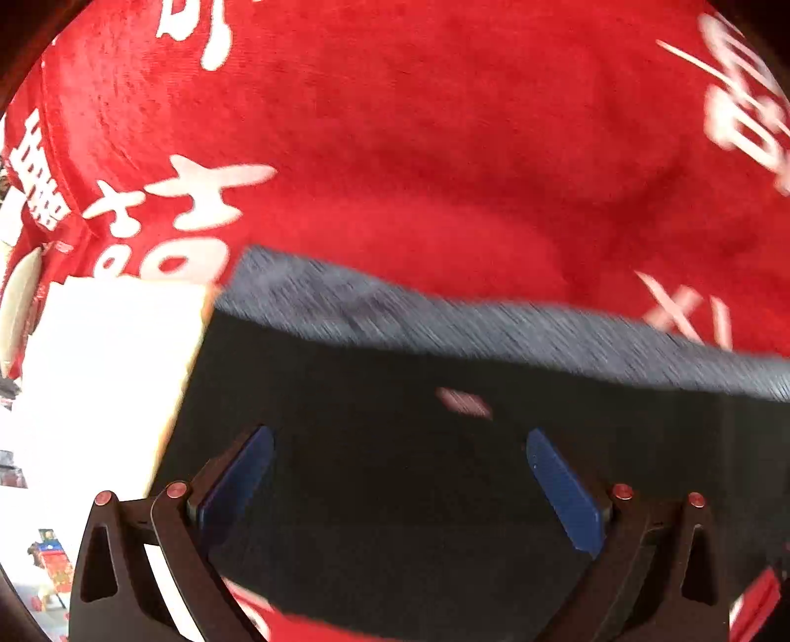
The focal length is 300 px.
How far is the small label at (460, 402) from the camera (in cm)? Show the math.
Physical size ≈ 2.8 cm
Endpoints: (436, 395), (492, 411)
Apparent size = √((492 - 436)² + (411 - 395)²) = 58 px
Distance from the camera = focal length × physical size / apparent size = 300 × 2.8 / 58 = 14.5 cm
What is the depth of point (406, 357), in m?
0.147
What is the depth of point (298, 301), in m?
0.157
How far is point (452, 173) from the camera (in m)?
0.177
